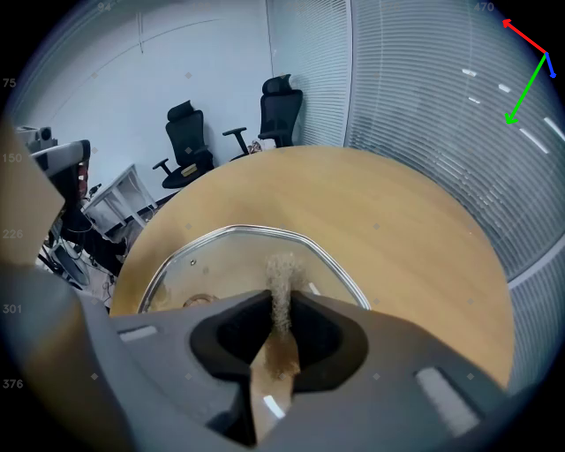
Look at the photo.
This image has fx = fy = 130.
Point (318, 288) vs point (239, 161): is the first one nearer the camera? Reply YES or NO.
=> YES.
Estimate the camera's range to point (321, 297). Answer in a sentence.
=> Its depth is about 8.8 centimetres.
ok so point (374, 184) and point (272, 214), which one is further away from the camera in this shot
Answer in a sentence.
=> My answer is point (374, 184).
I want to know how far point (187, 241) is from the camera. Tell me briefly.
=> About 21.1 centimetres.
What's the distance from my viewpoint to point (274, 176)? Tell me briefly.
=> Around 34.5 centimetres.
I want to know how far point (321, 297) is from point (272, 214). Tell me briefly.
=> approx 18.0 centimetres
